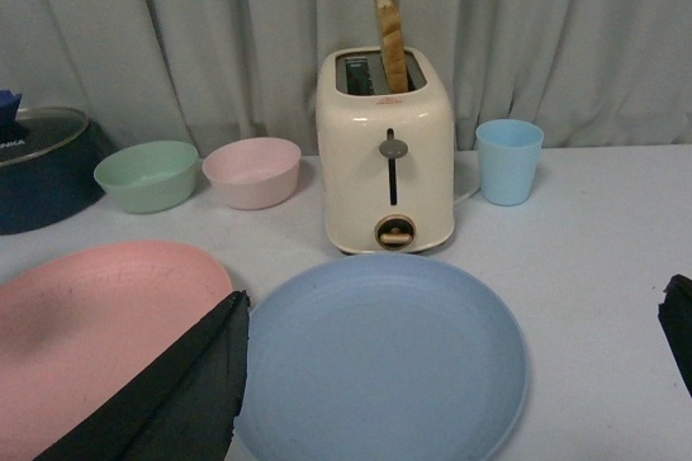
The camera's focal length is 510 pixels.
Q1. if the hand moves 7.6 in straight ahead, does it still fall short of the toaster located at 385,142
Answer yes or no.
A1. Yes

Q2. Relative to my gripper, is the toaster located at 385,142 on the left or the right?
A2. Left

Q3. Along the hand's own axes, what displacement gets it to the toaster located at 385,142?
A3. Left by 1.5 cm; down by 11.8 cm; forward by 31.4 cm

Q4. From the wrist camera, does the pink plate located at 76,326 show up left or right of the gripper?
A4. Left

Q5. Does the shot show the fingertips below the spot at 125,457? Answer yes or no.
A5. No

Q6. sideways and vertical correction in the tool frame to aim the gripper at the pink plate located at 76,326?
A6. Left by 28.3 cm; down by 25.6 cm

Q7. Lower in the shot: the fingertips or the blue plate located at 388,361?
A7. The blue plate located at 388,361

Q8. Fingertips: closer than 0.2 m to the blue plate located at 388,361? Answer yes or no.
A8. No

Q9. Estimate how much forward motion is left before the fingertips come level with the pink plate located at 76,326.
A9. 23.5 cm

